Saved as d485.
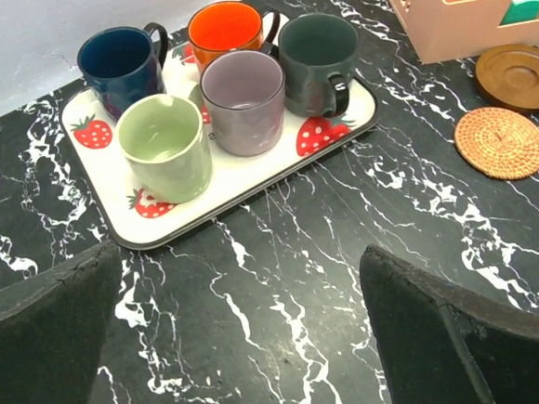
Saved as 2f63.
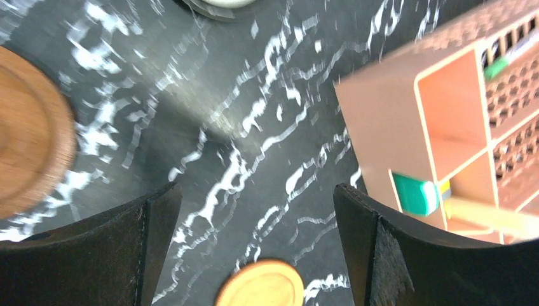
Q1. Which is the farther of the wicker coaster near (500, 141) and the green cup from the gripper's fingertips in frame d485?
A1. wicker coaster

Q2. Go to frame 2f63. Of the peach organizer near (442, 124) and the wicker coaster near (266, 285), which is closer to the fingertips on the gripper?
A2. wicker coaster

